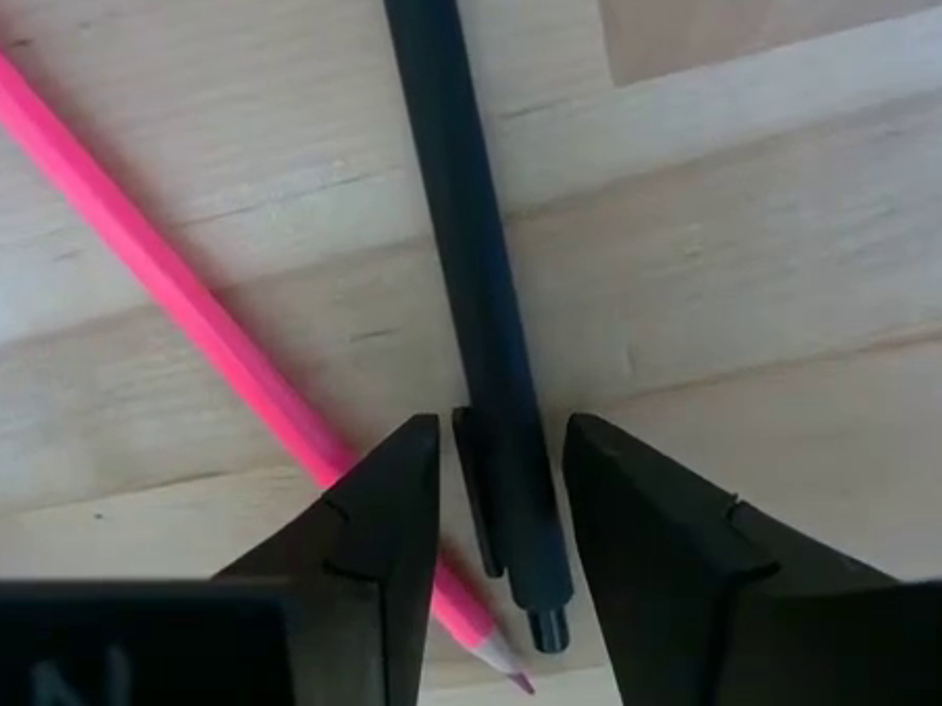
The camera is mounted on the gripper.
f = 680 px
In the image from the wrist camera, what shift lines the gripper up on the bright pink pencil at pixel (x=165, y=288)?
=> 51 millimeters left, 28 millimeters up
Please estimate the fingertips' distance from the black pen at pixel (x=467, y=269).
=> 33 millimeters
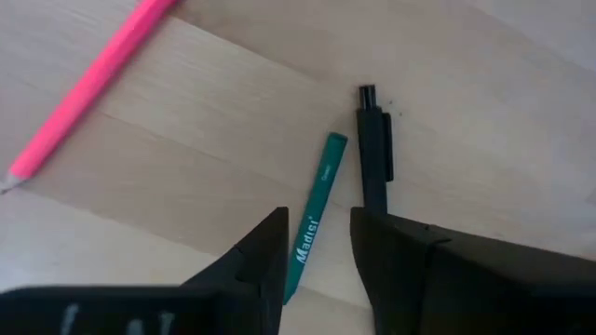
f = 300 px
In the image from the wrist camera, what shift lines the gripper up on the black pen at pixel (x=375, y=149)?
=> 24 millimeters right, 17 millimeters up
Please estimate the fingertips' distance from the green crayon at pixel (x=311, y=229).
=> 35 millimeters
